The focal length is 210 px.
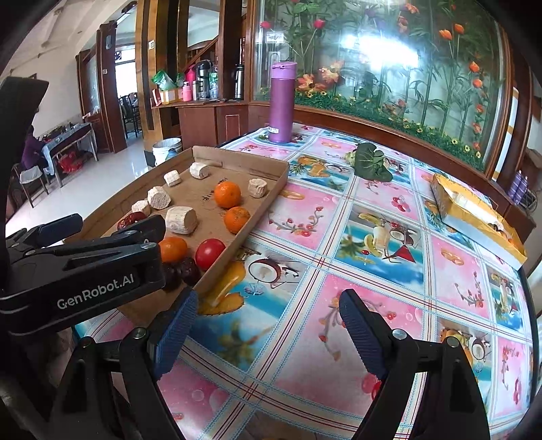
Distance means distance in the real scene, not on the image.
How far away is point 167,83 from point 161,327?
2.06 m

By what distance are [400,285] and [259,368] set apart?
17.3cm

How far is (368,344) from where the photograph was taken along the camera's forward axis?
0.07 metres

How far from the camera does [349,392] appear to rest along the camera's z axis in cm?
11.9

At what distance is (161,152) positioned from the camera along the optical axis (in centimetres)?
159.8

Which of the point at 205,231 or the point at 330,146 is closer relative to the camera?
the point at 205,231

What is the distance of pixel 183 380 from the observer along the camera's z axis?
0.12 m

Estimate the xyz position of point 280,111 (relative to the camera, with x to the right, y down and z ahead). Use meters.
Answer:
(0.032, -0.302, 0.452)

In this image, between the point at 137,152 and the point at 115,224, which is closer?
the point at 115,224

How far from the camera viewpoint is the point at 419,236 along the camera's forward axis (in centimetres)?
25.8

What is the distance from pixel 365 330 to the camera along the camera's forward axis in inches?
3.05

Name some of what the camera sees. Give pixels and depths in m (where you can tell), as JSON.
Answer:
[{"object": "yellow box", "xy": [474, 217]}, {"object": "green leafy vegetable", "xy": [371, 162], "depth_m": 0.375}, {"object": "red tomato", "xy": [209, 253], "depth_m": 0.187}, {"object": "purple flask", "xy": [281, 102], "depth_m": 0.434}, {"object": "shallow cardboard tray", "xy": [268, 196], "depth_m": 0.252}, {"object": "patterned tablecloth", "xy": [373, 254], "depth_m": 0.231}]

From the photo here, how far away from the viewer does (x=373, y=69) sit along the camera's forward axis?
33.69 inches

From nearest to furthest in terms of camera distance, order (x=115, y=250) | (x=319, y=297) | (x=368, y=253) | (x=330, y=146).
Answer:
(x=115, y=250), (x=319, y=297), (x=368, y=253), (x=330, y=146)

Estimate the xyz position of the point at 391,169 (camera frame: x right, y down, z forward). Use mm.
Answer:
(311, -160, 439)

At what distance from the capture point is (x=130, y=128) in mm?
3272

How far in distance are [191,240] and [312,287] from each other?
0.14 metres

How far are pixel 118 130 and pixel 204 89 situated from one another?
7.856 feet
